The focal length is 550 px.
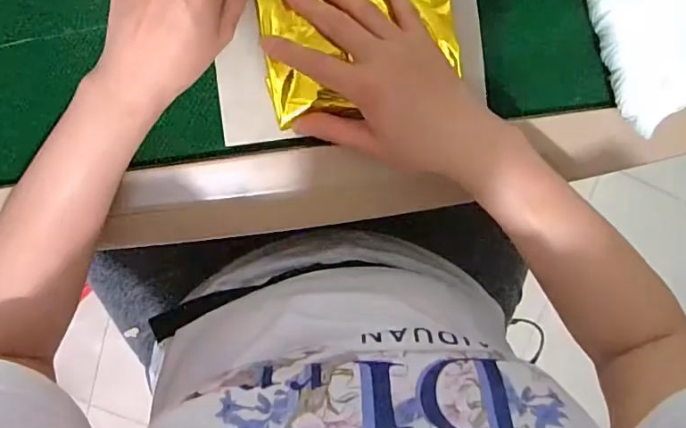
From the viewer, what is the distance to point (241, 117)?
370 mm

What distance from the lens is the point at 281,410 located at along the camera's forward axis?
0.844 feet

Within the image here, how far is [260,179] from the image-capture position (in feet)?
1.25

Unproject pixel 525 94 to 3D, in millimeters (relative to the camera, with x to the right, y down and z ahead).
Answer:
(142, -89, 398)

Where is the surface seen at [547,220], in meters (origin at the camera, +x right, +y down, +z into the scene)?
(0.127, 0.006, 0.326)

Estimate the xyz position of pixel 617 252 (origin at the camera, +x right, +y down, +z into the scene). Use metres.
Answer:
(0.177, 0.028, 0.322)

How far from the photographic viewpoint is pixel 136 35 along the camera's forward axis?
0.908ft

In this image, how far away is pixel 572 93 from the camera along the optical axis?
1.314 ft

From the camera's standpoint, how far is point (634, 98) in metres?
0.37

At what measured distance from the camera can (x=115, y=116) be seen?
0.931 ft

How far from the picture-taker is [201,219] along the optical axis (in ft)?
1.49

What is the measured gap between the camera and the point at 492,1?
14.93 inches
